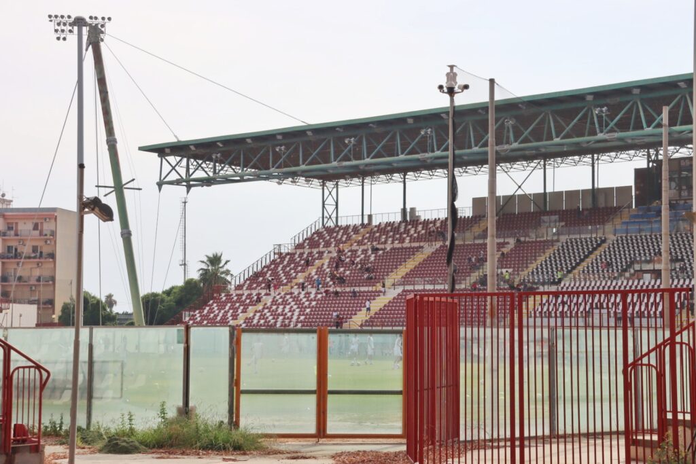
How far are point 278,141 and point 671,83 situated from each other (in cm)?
2135

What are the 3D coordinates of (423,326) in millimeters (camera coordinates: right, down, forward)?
(905, 1139, 11359)

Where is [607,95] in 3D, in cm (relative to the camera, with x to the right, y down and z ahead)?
(1159, -609, 4200)

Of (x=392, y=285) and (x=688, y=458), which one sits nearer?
(x=688, y=458)

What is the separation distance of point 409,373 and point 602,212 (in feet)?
131

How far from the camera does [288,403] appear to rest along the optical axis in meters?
15.8

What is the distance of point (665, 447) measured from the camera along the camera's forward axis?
33.6ft

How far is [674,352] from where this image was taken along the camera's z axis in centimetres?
1027

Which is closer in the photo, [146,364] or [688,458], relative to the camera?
[688,458]

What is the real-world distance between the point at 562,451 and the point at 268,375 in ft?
16.9

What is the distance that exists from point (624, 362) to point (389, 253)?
45.0m

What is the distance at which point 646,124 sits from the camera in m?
43.5

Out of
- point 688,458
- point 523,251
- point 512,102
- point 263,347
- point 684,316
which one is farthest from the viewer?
point 523,251

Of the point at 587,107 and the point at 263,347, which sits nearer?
the point at 263,347

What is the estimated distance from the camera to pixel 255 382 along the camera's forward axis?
15.9 m

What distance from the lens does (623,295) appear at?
10.6 meters

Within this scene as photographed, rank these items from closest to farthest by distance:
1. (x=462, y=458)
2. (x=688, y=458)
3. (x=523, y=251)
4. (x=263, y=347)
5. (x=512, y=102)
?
1. (x=688, y=458)
2. (x=462, y=458)
3. (x=263, y=347)
4. (x=512, y=102)
5. (x=523, y=251)

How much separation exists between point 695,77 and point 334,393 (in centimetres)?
805

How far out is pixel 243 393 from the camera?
15.8 m

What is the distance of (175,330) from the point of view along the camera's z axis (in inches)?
630

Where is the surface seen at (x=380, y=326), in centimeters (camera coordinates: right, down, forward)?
(156, 457, 4562)

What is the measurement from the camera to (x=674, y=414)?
10281 mm

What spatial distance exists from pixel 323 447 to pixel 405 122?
34.5 metres
